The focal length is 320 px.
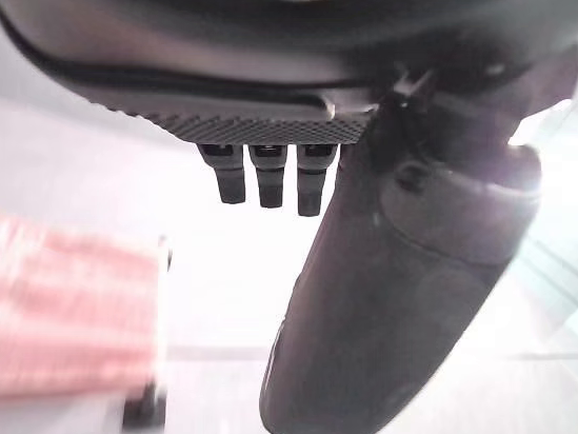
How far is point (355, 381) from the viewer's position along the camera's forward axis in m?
0.07

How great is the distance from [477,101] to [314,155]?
0.295ft

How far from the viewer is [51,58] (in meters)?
0.05

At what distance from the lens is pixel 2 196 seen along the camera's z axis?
2.459 feet

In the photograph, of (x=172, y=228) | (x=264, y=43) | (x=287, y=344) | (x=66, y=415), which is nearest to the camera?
(x=264, y=43)

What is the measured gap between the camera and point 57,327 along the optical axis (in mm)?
477

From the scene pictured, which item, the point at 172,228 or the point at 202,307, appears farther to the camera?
the point at 172,228

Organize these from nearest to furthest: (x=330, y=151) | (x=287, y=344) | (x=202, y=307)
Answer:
1. (x=287, y=344)
2. (x=330, y=151)
3. (x=202, y=307)

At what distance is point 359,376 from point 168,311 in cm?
66.7

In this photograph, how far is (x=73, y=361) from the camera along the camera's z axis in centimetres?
45.6

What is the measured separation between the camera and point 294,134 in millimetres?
87

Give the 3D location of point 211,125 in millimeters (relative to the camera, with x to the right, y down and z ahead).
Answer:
(-18, -20, 74)

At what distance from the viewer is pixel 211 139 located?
0.09 m

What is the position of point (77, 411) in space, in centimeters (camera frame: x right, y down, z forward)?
(-30.3, 27.8, 44.0)

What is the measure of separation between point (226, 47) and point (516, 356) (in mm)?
1294

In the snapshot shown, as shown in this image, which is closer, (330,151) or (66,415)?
(330,151)

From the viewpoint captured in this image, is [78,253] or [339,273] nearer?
[339,273]

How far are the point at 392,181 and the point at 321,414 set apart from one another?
58mm

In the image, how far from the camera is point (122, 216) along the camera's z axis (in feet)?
2.86

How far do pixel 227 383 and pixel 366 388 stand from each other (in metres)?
0.59

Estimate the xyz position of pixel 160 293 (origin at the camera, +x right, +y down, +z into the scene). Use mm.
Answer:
(-245, 147, 602)

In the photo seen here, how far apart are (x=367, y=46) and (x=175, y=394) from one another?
602 mm

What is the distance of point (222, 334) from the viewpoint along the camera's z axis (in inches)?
26.02
